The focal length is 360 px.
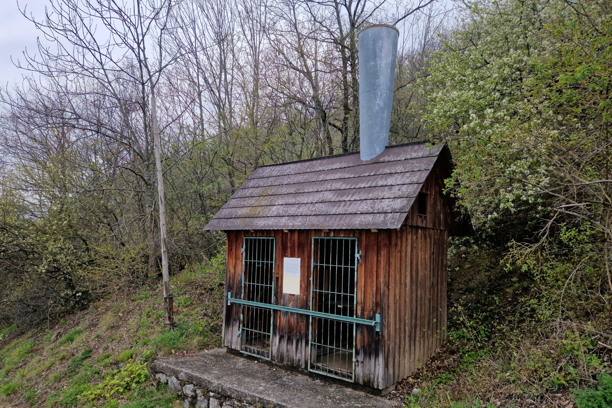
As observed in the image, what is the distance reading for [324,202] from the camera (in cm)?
605

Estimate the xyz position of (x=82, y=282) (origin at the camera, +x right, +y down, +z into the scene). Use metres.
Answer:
(-7.57, 2.65, 12.20)

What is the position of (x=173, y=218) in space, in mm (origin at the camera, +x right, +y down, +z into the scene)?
(-4674, 503, 12742)

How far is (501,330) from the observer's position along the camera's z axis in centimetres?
650

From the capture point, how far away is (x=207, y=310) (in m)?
9.05

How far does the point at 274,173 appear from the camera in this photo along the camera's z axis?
780 centimetres

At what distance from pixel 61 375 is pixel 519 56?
40.1 ft

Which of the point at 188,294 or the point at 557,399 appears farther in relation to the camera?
the point at 188,294

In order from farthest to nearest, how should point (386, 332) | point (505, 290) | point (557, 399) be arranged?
point (505, 290)
point (386, 332)
point (557, 399)

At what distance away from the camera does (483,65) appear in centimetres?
854

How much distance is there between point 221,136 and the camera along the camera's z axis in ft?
42.4

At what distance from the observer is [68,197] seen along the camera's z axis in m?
11.3

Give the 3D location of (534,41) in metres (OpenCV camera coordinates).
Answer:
(4.80, -3.42, 7.57)

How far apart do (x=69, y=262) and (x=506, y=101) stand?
12.8m

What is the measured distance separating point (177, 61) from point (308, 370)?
995 cm

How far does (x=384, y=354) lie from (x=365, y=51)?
518 cm

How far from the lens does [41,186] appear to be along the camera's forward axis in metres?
11.1

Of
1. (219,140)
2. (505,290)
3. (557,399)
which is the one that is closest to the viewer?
(557,399)

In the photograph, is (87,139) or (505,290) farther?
(87,139)

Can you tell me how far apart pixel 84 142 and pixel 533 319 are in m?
13.0

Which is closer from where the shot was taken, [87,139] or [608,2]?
[608,2]

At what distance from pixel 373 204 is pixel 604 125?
10.0ft

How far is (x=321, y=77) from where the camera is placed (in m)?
12.6
